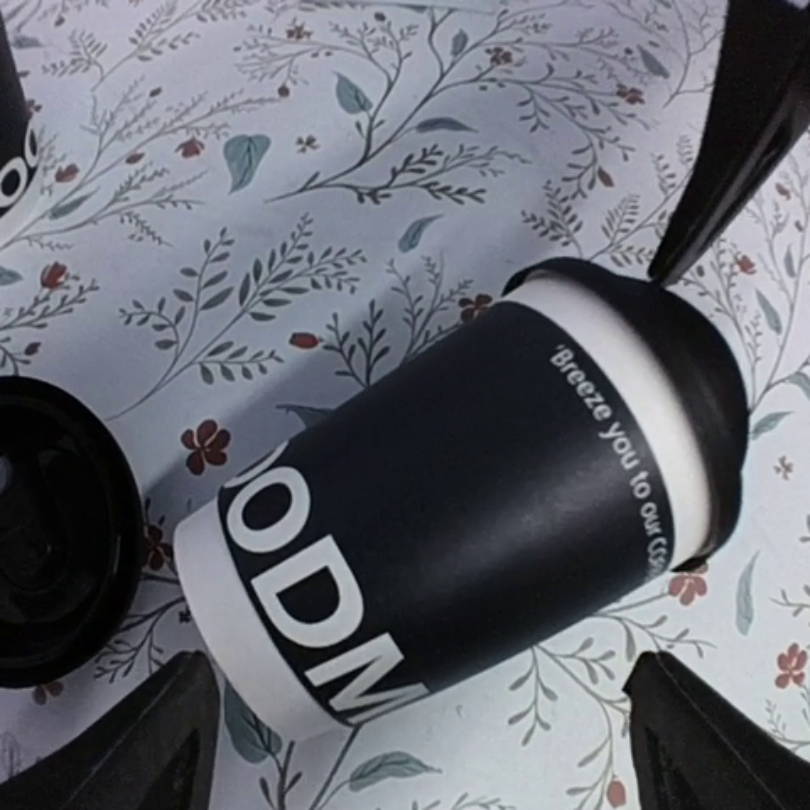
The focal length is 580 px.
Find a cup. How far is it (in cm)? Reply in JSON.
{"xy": [549, 463], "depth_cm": 10.3}
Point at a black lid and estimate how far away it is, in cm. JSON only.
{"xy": [12, 496], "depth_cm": 14.6}
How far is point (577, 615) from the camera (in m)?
0.12
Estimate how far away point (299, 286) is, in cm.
19.7
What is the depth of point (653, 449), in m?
0.10
